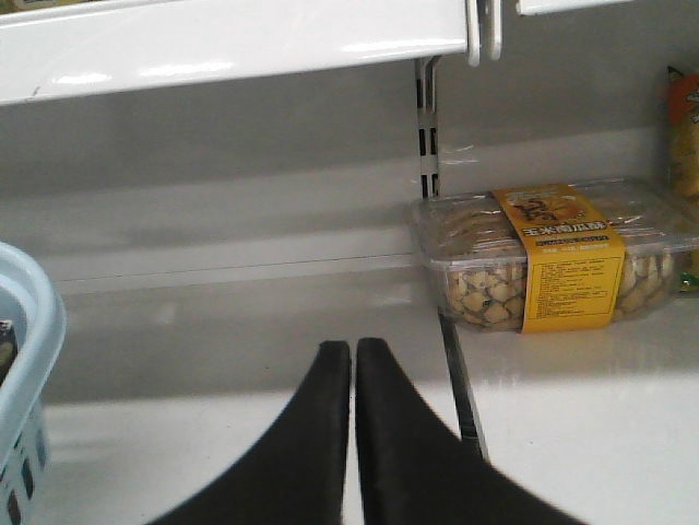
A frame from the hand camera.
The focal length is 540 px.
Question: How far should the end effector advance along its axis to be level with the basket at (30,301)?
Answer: 13.1 cm

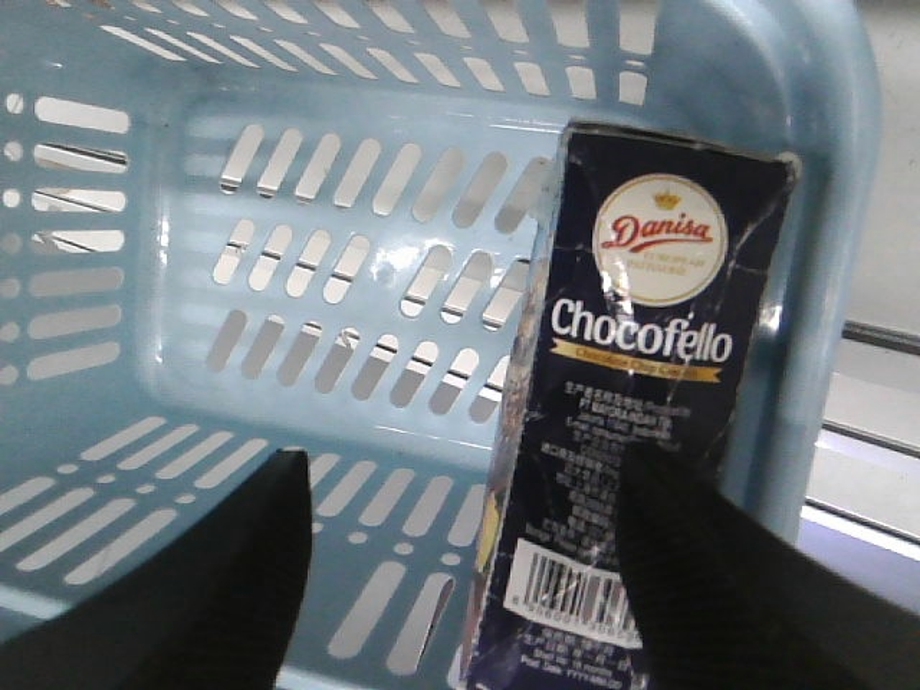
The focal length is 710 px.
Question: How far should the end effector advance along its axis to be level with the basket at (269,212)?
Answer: 21.1 cm

